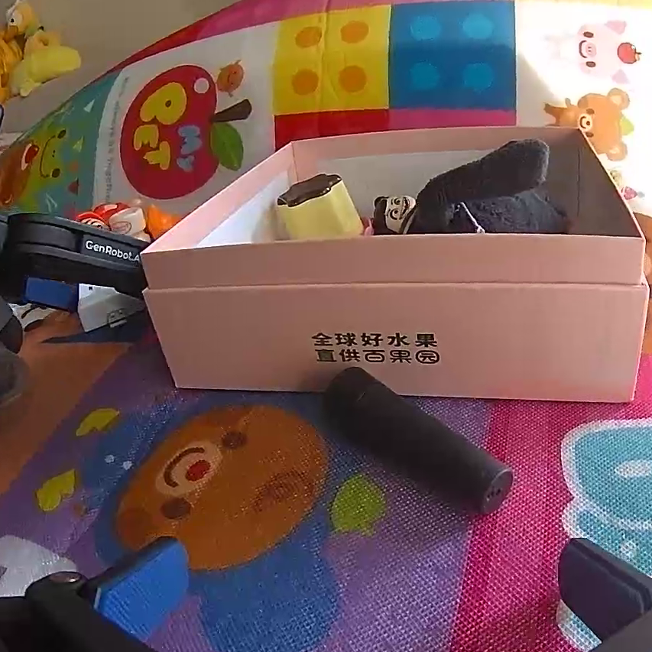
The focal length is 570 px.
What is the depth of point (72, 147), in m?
0.494
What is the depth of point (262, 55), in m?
0.421
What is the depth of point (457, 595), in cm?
15.6
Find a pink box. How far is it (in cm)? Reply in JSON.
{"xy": [446, 316], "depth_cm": 20.1}
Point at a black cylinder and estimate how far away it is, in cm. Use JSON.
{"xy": [383, 423], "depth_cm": 20.2}
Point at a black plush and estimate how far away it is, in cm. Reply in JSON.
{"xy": [497, 191], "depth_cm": 19.0}
